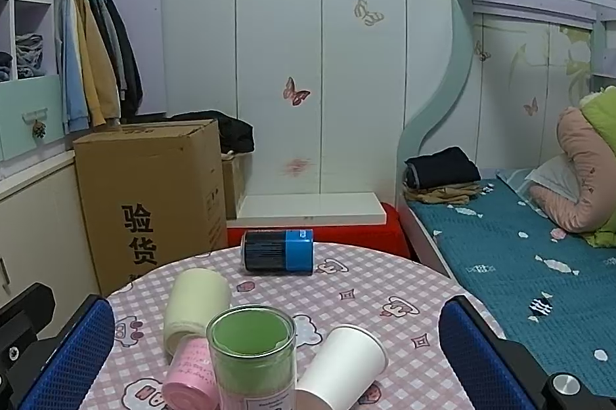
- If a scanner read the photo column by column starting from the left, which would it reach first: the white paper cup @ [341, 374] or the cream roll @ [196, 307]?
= the cream roll
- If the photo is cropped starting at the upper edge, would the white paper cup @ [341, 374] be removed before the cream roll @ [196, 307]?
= no
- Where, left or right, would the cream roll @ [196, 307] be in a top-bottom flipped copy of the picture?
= left
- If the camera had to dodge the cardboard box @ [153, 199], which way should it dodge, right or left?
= right
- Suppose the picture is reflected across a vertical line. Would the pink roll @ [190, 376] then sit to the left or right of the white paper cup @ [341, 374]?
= right
